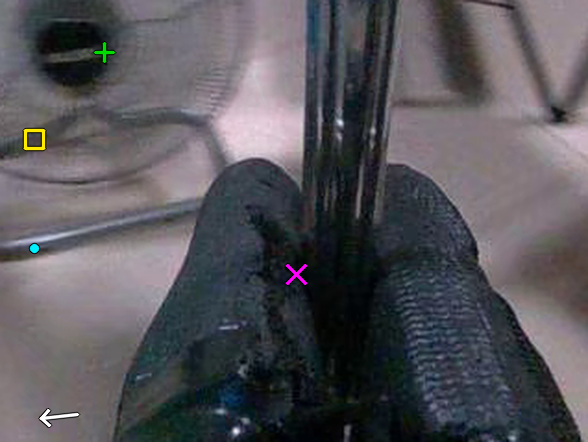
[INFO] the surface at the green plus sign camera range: 88 cm
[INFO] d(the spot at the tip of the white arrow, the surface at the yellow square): 34 cm
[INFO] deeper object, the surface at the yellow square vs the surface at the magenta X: the surface at the yellow square
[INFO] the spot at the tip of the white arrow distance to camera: 87 cm
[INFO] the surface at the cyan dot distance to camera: 100 cm
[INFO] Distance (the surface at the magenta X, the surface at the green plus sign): 86 cm
